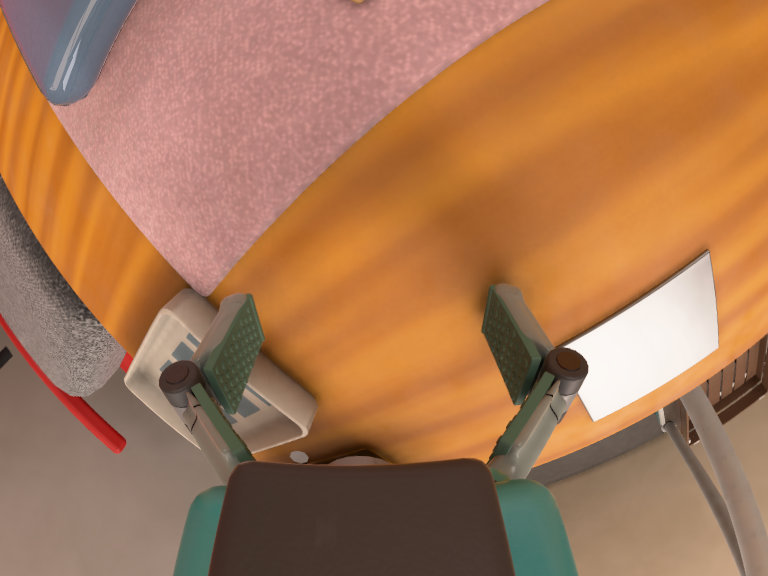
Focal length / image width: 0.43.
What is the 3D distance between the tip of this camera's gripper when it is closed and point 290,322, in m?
0.054

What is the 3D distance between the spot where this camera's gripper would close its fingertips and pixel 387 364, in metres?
0.047

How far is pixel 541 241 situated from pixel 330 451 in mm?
209

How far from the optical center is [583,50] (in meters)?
0.082

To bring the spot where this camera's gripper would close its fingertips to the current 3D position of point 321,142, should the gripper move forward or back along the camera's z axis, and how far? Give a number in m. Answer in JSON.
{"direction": "back", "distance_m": 0.022}

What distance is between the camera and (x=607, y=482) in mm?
1316

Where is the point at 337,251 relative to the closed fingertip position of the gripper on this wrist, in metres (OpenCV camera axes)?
(-0.015, -0.026, 0.005)

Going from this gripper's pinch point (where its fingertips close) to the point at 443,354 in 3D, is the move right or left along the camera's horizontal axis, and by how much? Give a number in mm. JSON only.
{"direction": "right", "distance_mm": 35}

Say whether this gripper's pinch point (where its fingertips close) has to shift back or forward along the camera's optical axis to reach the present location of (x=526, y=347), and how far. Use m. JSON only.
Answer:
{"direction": "back", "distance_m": 0.038}

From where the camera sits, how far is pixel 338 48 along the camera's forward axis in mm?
94

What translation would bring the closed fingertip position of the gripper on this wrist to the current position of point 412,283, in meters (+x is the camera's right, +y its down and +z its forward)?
(0.018, -0.012, 0.007)

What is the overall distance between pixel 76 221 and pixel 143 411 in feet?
4.076

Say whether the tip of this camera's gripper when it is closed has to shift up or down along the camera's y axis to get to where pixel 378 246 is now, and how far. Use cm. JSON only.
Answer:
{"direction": "up", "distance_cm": 2.7}

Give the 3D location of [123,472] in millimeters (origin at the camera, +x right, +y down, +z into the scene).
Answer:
(-950, 673, 804)

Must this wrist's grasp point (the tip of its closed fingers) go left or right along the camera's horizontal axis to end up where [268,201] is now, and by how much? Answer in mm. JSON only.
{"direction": "left", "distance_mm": 43}

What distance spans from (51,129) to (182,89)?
14.3 centimetres

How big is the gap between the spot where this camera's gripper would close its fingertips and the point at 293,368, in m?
0.078

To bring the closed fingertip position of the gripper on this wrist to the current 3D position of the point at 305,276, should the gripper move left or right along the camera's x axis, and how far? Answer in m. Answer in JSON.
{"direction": "left", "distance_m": 0.031}

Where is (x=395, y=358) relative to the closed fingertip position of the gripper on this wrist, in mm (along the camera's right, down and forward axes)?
(11, 26, 32)

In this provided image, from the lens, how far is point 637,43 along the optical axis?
73 millimetres
